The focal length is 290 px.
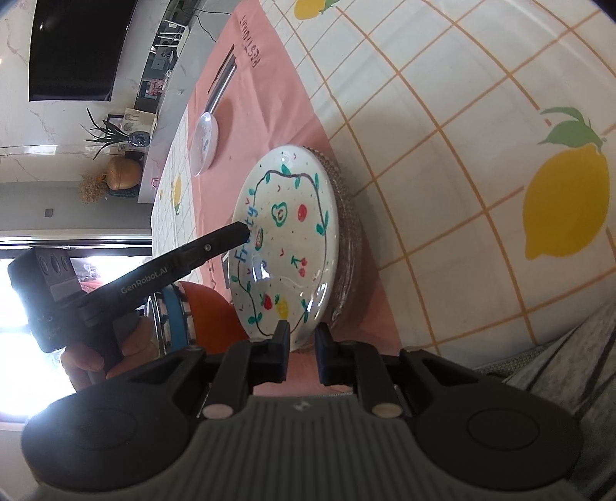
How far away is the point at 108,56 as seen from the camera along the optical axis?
115.3 cm

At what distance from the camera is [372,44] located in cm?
15.1

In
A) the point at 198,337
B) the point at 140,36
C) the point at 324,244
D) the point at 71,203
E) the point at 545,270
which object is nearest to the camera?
the point at 545,270

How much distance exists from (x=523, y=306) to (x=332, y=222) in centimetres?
9.7

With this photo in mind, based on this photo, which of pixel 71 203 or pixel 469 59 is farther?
pixel 71 203

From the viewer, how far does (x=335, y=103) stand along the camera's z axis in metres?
0.183

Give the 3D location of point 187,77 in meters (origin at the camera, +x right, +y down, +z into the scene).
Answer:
(-0.732, -1.145, 1.447)

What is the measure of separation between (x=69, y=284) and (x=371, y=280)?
0.243m

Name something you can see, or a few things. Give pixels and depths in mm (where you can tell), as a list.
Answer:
- small bowl (204,142)
- plate (292,216): 170 mm
- clear ribbed glass dish (349,231)

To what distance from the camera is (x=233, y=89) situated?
32.5 centimetres

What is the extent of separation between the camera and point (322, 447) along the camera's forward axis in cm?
4.6

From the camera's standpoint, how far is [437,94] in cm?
12.1

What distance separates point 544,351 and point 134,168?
2730 mm

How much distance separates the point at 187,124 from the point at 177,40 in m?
1.455

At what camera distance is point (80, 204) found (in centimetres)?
214.3

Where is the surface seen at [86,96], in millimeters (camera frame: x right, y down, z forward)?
(-1502, -1130, 1327)

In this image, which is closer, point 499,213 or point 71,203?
point 499,213

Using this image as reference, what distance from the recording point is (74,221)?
209.9cm
